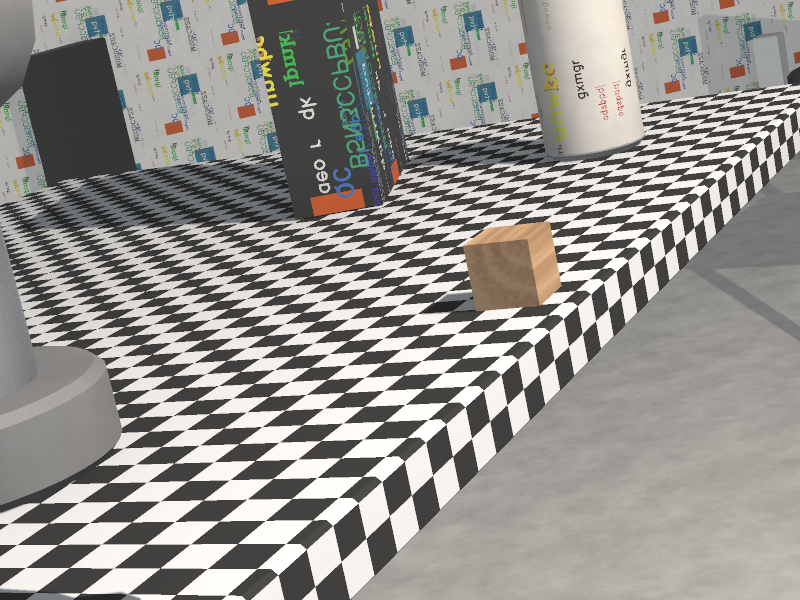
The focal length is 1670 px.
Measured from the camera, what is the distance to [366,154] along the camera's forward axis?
3.467ft

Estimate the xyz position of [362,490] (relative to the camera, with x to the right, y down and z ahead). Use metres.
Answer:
(-0.013, 0.064, 0.557)

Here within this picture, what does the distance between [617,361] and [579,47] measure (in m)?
1.821

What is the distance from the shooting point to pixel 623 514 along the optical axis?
2181 millimetres

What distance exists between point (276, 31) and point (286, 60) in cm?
1.9

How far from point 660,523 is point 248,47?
2.180 meters

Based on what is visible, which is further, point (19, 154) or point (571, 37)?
point (19, 154)

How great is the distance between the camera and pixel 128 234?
1154mm

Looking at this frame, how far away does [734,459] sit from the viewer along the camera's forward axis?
2291 millimetres

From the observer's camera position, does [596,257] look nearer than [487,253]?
No

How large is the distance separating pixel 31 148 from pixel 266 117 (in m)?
0.562

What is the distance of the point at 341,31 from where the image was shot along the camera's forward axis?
3.407ft

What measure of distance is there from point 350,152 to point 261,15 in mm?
102

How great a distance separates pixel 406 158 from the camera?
120.7 cm

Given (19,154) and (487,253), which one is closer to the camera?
(487,253)

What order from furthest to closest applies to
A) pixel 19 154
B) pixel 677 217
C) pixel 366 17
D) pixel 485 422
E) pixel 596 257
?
pixel 19 154 > pixel 366 17 > pixel 677 217 > pixel 596 257 > pixel 485 422

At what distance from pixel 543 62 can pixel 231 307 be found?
0.312 meters

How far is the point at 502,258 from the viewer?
743mm

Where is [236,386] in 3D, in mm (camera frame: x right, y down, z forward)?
(-70, 37, 714)

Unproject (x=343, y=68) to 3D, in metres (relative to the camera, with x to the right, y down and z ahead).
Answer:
(-0.035, -0.145, 1.044)

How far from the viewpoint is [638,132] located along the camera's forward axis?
3.548 ft

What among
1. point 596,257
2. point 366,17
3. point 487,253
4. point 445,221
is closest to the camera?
point 487,253

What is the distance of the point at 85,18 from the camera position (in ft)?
12.792
